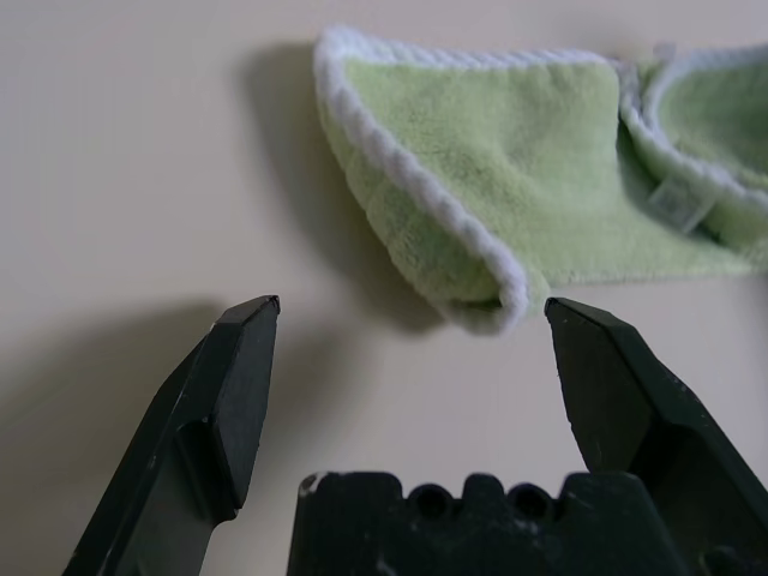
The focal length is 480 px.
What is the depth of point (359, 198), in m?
0.158
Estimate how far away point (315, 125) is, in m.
0.171
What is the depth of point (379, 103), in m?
0.173
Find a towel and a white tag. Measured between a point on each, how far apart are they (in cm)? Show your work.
Towel: pixel (499, 179), depth ≈ 17.9 cm
White tag: pixel (684, 207), depth ≈ 22.2 cm
Difference in the image plane ≈ 9.9 cm
Depth difference = 22.2 − 17.9 = 4.3 cm
Straight-line distance = √(difference in the image plane² + depth difference²) = √(9.9² + 4.3²) = 10.8 cm
